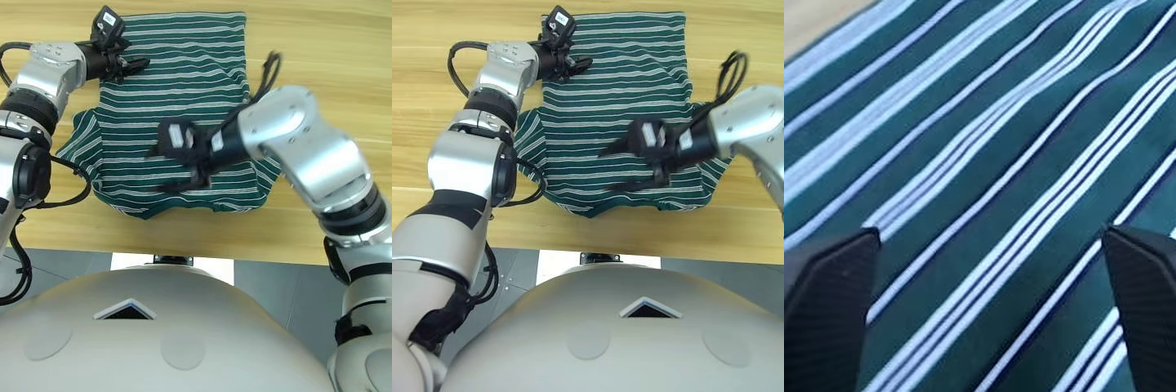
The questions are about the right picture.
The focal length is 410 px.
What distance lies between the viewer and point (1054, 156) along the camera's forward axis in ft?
0.465

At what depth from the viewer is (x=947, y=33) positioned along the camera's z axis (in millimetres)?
178

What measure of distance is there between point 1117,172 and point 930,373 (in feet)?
0.281

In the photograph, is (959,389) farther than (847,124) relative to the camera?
No

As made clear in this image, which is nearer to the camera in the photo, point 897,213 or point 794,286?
point 794,286

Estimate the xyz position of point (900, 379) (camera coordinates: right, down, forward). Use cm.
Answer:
(-2.1, 4.8, 10.5)

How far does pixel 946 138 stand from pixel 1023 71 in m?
0.044

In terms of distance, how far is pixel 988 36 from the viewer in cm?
17.7

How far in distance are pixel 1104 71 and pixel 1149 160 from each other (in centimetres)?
4.3

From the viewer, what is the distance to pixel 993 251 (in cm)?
12.4

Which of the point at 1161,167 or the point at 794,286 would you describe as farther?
the point at 1161,167

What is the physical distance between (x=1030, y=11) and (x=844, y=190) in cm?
11.4

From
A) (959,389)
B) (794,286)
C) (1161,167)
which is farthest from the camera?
(1161,167)

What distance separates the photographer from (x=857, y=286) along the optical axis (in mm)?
83

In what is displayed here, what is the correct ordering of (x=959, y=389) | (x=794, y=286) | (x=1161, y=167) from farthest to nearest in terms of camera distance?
(x=1161, y=167)
(x=959, y=389)
(x=794, y=286)

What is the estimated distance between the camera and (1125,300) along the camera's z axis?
8.7 centimetres

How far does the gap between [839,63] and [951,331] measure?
0.120 meters

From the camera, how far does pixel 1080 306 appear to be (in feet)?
0.377

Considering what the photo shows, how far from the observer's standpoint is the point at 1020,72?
0.165m

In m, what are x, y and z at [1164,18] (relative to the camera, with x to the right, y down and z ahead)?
(0.075, -0.073, 0.178)

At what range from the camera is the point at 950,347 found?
109mm

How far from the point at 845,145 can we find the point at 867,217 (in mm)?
32

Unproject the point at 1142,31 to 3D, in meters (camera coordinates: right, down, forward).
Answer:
(0.065, -0.066, 0.174)
